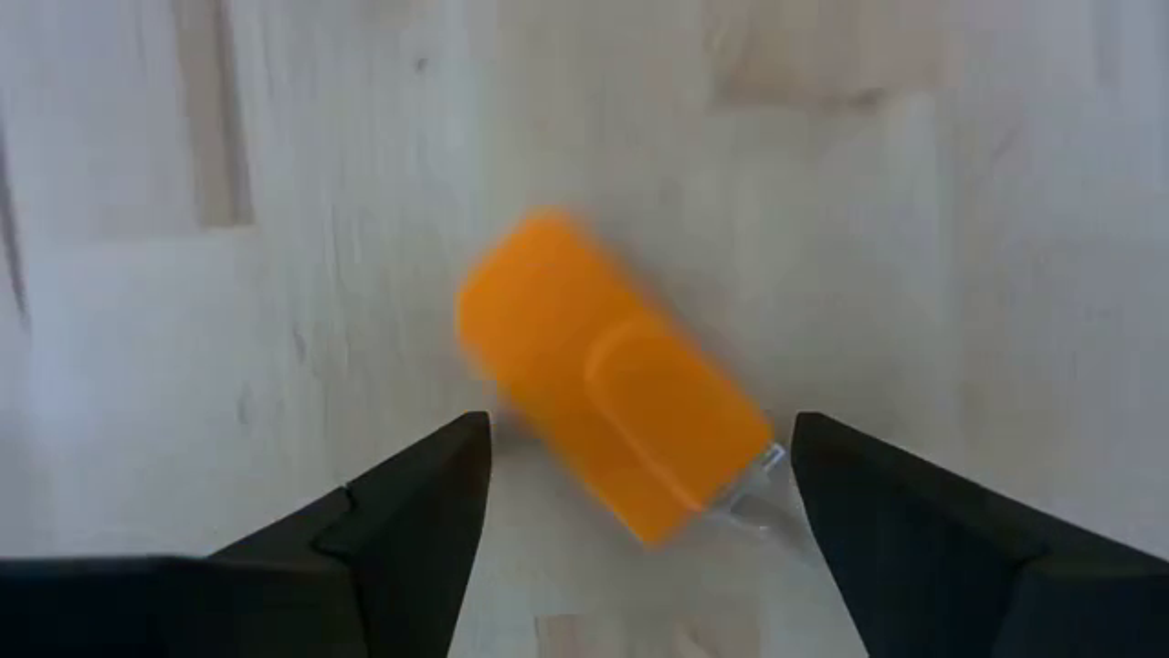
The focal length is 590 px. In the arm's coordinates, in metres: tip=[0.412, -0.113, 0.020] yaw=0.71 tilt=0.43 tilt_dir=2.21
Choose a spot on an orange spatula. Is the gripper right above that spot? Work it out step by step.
Orange spatula: pixel (654, 428)
Where the gripper would land: (644, 437)
Gap right in the picture ~ 0.002 m
Gap up in the picture ~ 0.002 m
Picture right, in the arm's axes = (cos(yaw), sin(yaw)) = (cos(0.71), sin(0.71)) = (0.758, 0.652)
Picture up, in the arm's axes = (-sin(yaw), cos(yaw)) = (-0.652, 0.758)
Move = gap right * picture right + gap up * picture up = 0.002 * (0.758, 0.652) + 0.002 * (-0.652, 0.758) = (0.000, 0.003) m
New position = tip + move = (0.412, -0.113) + (0.000, 0.003) = (0.412, -0.110) m
Distance to move = sqrt(0.000**2 + 0.003**2) = 0.003 m
Lined up (within 0.02 m)? 0.003 < 0.02, so yes
